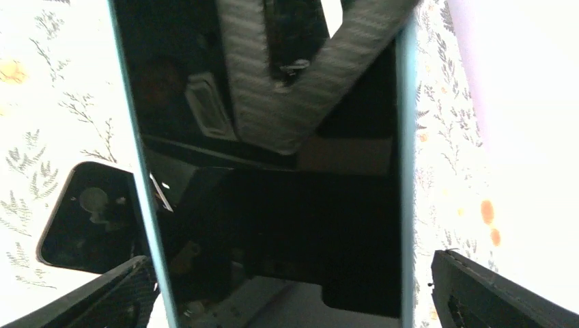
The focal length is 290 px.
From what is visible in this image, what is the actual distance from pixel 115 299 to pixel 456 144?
0.453 metres

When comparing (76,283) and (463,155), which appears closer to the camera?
(76,283)

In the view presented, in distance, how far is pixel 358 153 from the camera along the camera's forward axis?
0.236ft

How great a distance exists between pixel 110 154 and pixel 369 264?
0.675 ft

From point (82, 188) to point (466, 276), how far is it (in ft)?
0.714

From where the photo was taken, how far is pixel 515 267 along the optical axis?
1.469 ft

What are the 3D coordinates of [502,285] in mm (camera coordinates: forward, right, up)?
(69, 50, -28)

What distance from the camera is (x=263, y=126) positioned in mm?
71

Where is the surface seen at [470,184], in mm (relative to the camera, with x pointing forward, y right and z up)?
(423, 260, -25)

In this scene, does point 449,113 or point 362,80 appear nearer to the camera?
point 362,80

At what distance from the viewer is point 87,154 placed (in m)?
0.206

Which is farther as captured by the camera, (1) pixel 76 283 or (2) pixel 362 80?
(1) pixel 76 283

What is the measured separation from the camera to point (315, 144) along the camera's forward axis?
0.239ft

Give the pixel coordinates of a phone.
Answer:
(273, 205)

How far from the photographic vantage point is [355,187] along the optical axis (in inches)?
2.95

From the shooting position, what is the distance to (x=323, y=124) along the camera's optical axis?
7.1 cm

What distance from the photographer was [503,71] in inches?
16.81

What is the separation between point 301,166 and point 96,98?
207 millimetres
